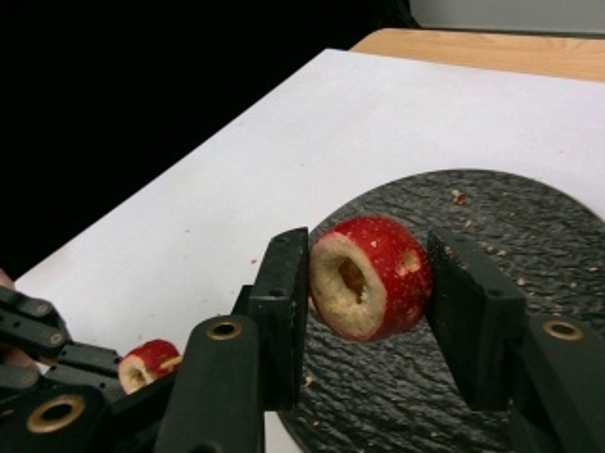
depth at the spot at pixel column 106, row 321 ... 38.1cm
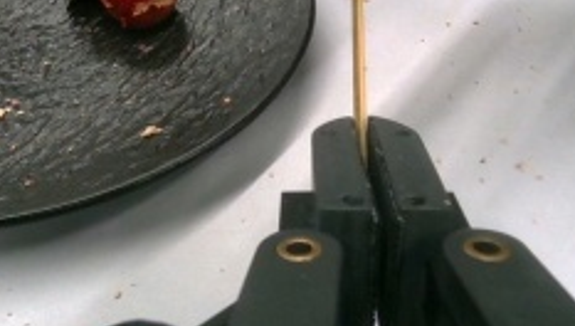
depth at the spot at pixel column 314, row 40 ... 22.7cm
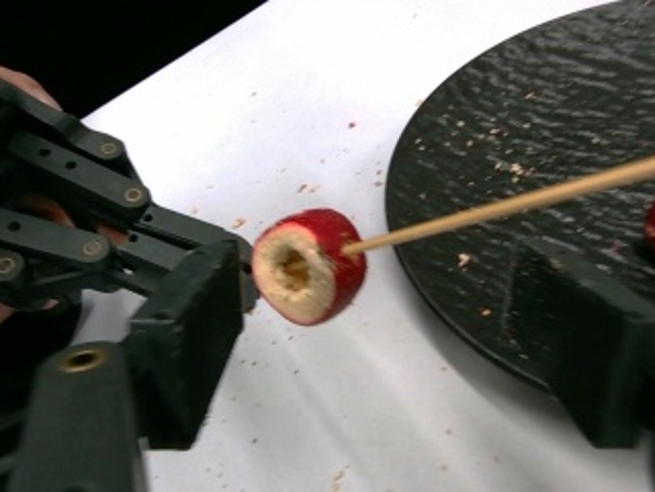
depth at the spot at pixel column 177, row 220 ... 13.9cm
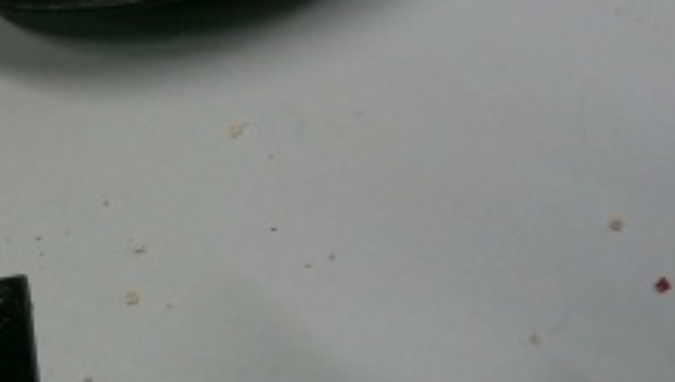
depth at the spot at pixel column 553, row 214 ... 14.3cm
